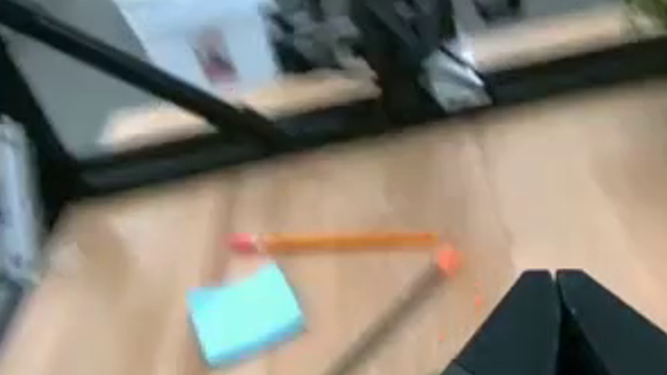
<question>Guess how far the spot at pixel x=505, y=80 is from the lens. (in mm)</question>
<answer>Estimated at 751 mm.</answer>
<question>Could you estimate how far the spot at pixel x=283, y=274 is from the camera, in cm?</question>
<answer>About 62.9 cm from the camera.</answer>
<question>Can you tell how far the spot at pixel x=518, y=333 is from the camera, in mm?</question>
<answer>Estimated at 80 mm.</answer>
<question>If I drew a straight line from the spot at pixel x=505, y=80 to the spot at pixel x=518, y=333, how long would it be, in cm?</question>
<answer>Best guess: 70.1 cm.</answer>
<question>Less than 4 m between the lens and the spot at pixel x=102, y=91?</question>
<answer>yes</answer>
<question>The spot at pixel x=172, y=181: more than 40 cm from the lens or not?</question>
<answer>yes</answer>
